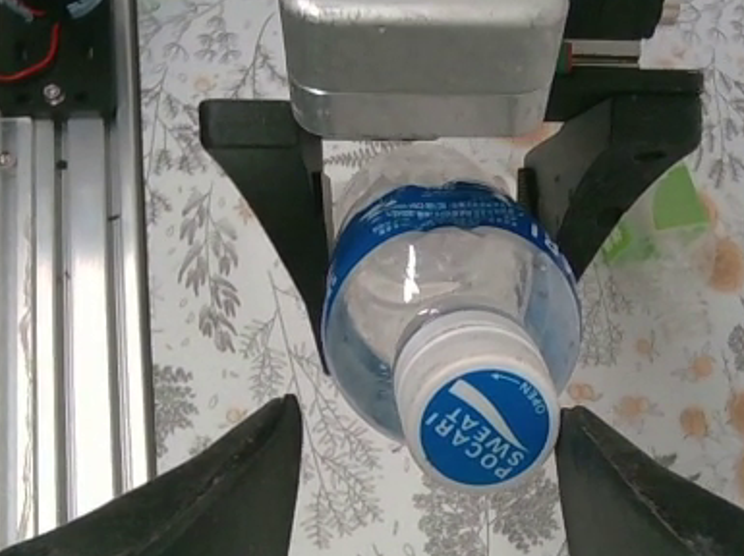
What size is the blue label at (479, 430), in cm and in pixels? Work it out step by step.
Actual size ≈ 2.4 cm
Edge pixels: (429, 461), (540, 395)
Size in the image = sqrt((540 - 429)^2 + (461 - 395)^2) = 129 px
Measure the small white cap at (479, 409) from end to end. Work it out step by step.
Actual size ≈ 3.4 cm
Edge pixels: (455, 314), (499, 488)
Size in the image = sqrt((499 - 455)^2 + (488 - 314)^2) = 179 px
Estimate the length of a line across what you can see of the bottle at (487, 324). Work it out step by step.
Actual size ≈ 6.2 cm
Edge pixels: (326, 292), (578, 342)
Size in the image = sqrt((578 - 326)^2 + (342 - 292)^2) = 257 px
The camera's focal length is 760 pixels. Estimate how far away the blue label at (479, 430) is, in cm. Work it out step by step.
Depth = focal length * actual size / size in the image = 760 * 2.4 / 129 = 14.1 cm
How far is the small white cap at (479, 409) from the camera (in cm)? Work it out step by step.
Depth = focal length * actual size / size in the image = 760 * 3.4 / 179 = 14.4 cm
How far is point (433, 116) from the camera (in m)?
0.122
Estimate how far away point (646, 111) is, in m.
0.170
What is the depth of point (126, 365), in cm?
44.3
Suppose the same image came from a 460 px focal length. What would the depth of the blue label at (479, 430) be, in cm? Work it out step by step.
Depth = focal length * actual size / size in the image = 460 * 2.4 / 129 = 8.6 cm
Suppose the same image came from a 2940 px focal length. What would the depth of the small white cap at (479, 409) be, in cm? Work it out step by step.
Depth = focal length * actual size / size in the image = 2940 * 3.4 / 179 = 55.8 cm
